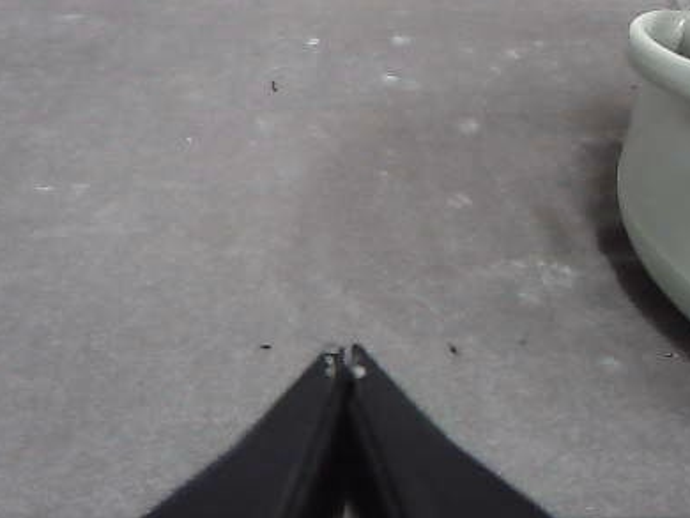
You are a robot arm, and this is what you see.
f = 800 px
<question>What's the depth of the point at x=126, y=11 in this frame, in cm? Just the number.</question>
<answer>63.4</answer>
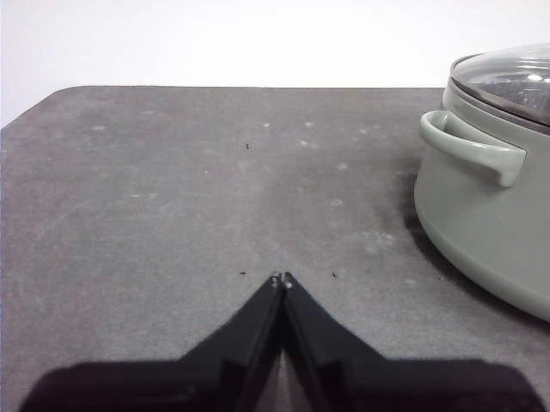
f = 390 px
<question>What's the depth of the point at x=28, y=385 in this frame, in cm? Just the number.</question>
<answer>23.0</answer>
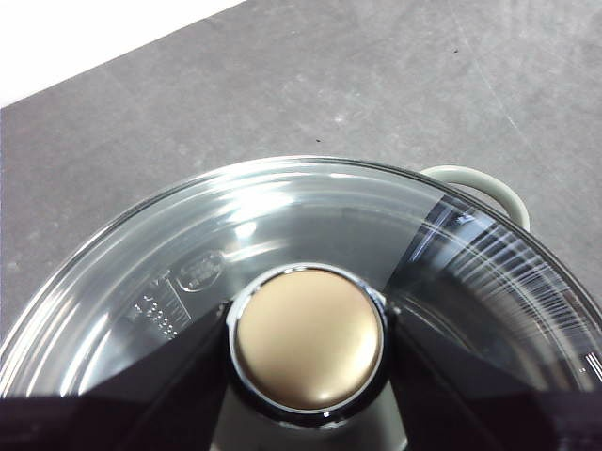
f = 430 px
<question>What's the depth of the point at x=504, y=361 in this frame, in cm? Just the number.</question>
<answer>20.1</answer>
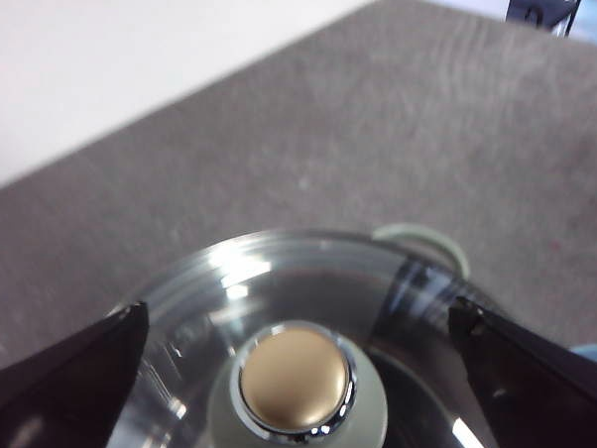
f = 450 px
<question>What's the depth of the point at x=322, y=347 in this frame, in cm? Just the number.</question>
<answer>17.6</answer>
